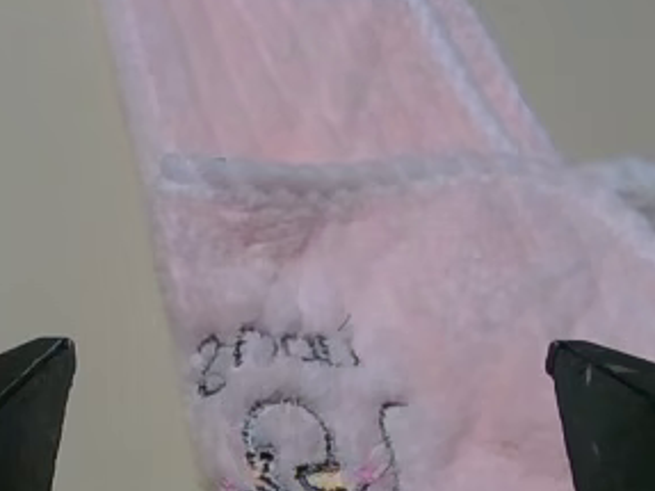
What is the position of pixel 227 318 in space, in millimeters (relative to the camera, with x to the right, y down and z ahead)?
(-25, 18, 220)

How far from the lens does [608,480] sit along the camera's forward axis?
0.354ft

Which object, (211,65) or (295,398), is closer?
(295,398)

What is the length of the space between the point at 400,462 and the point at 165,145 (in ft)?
0.373

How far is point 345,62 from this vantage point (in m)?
0.299

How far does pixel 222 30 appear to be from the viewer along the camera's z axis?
0.299m

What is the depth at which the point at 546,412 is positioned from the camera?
22.5 centimetres

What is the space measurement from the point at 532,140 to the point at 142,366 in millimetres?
151

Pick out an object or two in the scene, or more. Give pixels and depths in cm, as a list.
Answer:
- grey embroidered motif [288,441]: 20.4 cm

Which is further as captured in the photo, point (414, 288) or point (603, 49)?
point (603, 49)

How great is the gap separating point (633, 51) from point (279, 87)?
0.141 meters

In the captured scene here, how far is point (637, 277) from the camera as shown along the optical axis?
0.764 ft

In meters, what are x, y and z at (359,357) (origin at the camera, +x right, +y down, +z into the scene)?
(0.008, 0.028, 0.225)

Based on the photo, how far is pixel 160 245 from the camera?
22.7 cm

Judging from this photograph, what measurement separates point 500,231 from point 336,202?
4.3 centimetres

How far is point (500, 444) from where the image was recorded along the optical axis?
8.55 inches

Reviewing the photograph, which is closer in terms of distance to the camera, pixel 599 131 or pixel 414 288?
pixel 414 288

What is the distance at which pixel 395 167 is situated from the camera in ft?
0.819
